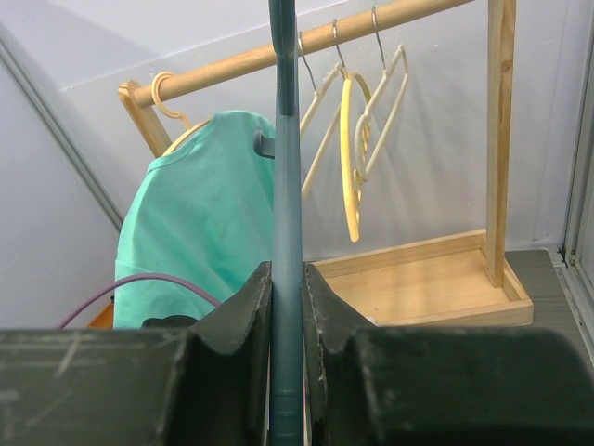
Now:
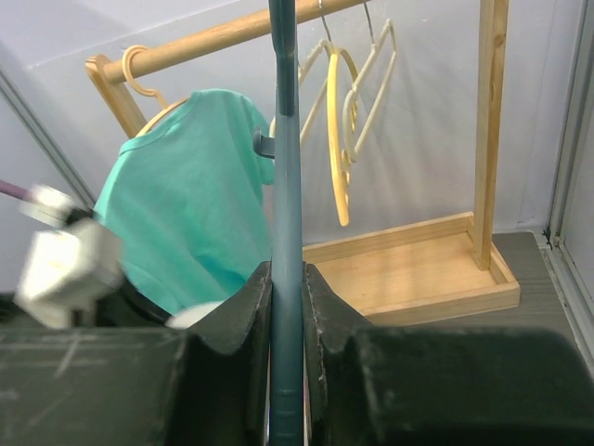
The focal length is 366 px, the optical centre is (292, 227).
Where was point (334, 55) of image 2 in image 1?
[348, 79]
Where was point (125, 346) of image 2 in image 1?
on the gripper
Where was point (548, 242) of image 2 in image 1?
[563, 261]
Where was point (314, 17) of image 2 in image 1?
[329, 45]
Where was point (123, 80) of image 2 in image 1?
[152, 103]
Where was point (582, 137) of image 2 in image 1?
out of view
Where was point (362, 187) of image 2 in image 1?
[376, 203]
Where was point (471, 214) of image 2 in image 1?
[484, 231]
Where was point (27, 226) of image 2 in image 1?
[55, 237]
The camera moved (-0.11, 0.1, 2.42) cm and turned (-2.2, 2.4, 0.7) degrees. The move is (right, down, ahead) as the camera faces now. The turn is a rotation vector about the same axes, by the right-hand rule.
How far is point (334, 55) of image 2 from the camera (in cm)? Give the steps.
Match in image 1: (348, 79)
Lens distortion: small
Corrected for the turn = (348, 79) rotated by (2.2, -2.4, -0.7) degrees = (331, 63)
Parallax in y = 63 − 55 = 8 px, too small to triangulate
Depth ≈ 47.9 cm
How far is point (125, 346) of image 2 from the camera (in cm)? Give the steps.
Match in image 1: it moves with the camera, so can't triangulate
Depth ≈ 3.3 cm
